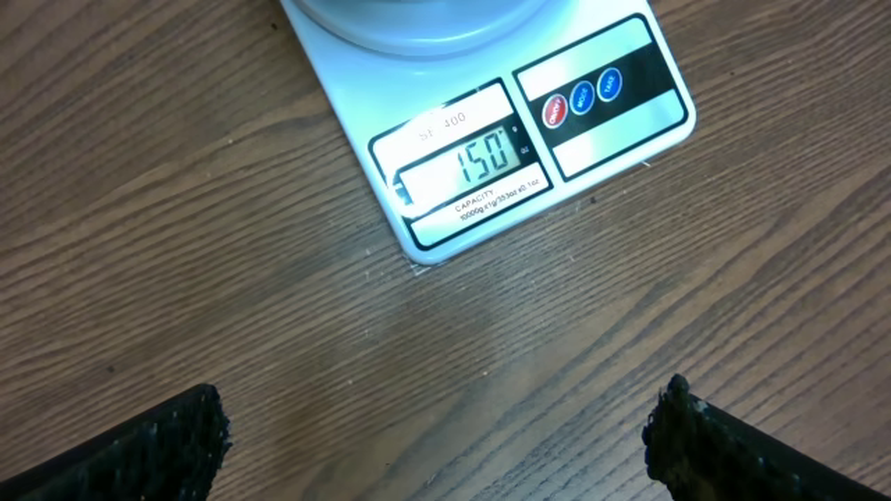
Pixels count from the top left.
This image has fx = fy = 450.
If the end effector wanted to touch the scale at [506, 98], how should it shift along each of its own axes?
It's 2.7cm to the right, 4.5cm up and 14.4cm forward in the gripper's frame.
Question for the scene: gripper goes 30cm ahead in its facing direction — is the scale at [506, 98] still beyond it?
no
